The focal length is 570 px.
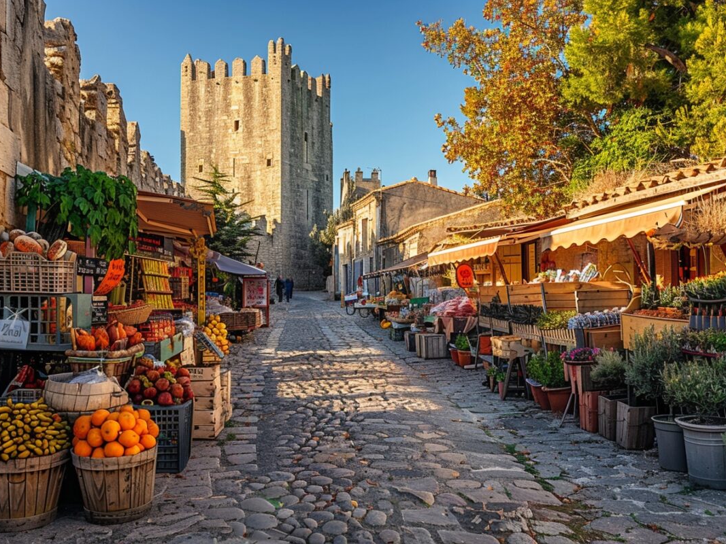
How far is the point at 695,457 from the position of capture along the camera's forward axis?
4.23 meters

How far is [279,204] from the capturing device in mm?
46994

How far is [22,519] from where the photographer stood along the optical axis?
11.2 feet

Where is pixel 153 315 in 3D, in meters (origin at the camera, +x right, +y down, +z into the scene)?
(-2.62, 0.55, 7.11)

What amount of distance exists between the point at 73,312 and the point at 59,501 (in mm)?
1375

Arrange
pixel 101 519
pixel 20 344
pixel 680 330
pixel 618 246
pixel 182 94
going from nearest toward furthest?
pixel 101 519 < pixel 20 344 < pixel 680 330 < pixel 618 246 < pixel 182 94

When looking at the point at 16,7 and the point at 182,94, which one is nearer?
the point at 16,7

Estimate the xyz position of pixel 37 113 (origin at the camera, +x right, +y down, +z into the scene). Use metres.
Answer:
(-3.01, -1.47, 5.24)

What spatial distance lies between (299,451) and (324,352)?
7124 mm

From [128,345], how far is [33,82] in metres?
2.60

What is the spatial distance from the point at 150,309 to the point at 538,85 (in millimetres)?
11521

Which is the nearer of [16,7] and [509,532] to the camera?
[509,532]

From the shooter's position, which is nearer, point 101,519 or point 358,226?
point 101,519

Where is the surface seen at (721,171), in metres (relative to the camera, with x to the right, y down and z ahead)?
(4.37, -1.23, 6.99)

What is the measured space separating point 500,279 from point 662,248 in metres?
6.25

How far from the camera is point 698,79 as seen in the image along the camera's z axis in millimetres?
12490

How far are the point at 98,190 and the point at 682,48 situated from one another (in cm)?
1353

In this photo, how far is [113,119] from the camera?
8.97 meters

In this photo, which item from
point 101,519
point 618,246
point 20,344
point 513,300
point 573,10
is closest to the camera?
point 101,519

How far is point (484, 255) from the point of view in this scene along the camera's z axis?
976 centimetres

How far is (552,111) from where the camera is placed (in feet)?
47.1

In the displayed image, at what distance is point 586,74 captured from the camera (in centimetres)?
1358

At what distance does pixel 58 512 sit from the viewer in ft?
12.2
